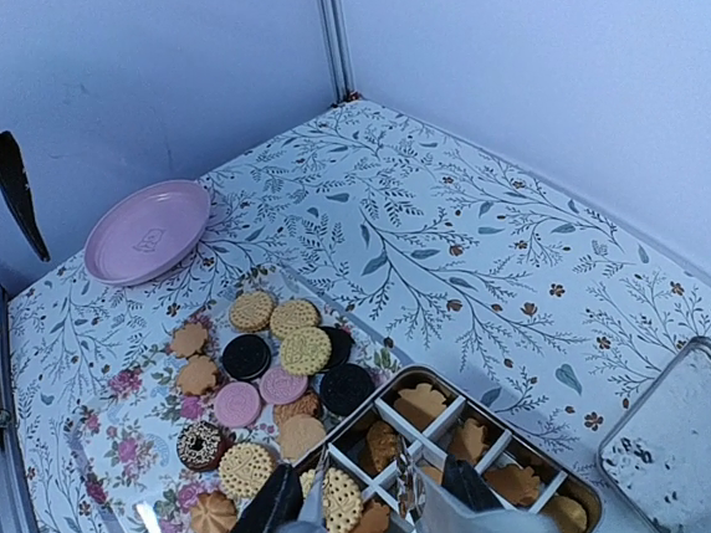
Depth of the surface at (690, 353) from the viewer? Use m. 0.311 m
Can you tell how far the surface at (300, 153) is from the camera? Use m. 0.630 m
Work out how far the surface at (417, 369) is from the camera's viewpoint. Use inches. 12.0 in
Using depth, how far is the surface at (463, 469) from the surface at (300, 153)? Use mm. 597 mm
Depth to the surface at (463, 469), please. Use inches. 3.4 in
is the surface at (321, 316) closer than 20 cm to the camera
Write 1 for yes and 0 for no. 0
